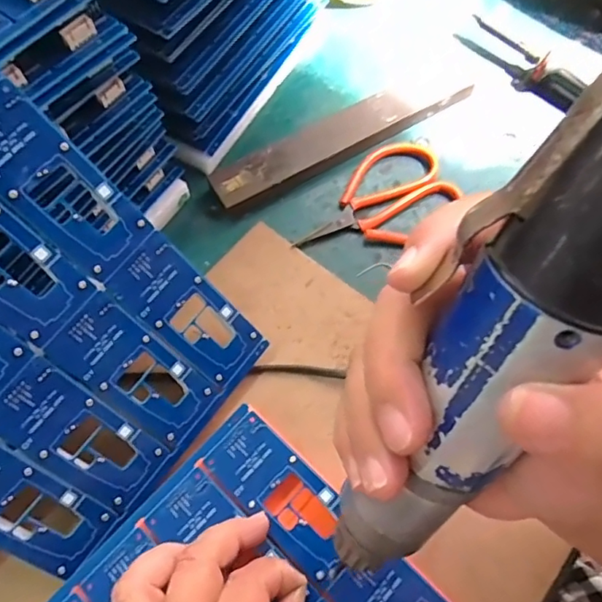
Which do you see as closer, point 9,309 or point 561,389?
point 561,389

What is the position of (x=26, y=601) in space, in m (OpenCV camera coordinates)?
(-0.145, 0.159, 0.276)

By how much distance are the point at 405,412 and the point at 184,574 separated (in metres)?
0.140

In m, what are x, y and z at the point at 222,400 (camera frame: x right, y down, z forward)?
(-0.045, 0.057, 0.301)

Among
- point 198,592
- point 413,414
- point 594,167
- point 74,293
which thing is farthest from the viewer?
point 74,293

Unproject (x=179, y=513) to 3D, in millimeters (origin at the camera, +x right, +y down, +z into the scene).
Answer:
(-63, 110, 272)

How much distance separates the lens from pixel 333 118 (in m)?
0.373

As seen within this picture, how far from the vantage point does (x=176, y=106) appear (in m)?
0.331

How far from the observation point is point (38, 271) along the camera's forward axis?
24.6cm

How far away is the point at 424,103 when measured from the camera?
15.46 inches

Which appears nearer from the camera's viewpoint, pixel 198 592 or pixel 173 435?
pixel 198 592

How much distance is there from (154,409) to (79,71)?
0.171m

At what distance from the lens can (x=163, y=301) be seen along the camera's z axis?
0.901ft

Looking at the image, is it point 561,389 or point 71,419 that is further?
point 71,419

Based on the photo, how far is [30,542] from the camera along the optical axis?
252mm

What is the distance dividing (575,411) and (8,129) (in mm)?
235

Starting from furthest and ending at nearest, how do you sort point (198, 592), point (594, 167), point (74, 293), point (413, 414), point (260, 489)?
point (260, 489)
point (74, 293)
point (198, 592)
point (413, 414)
point (594, 167)

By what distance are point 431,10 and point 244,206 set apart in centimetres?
23.8

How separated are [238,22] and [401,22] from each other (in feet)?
0.527

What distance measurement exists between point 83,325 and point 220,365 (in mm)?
78

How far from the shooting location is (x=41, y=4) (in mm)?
231

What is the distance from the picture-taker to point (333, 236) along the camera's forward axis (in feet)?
1.177

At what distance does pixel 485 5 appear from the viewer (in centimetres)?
43.6
